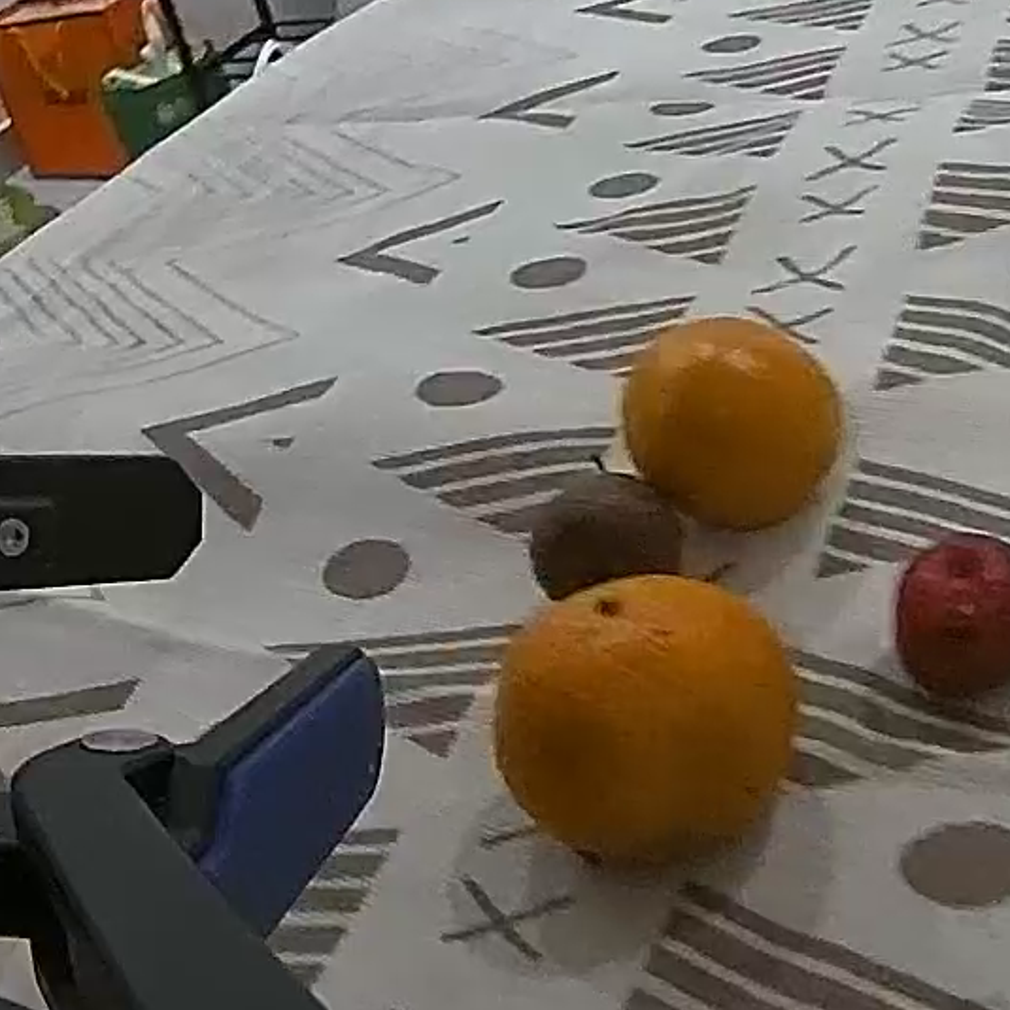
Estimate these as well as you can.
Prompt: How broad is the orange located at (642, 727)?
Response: 4.1cm.

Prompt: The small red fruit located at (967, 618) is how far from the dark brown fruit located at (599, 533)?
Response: 6.3cm.

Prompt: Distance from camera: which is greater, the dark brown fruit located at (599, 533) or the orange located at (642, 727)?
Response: The dark brown fruit.

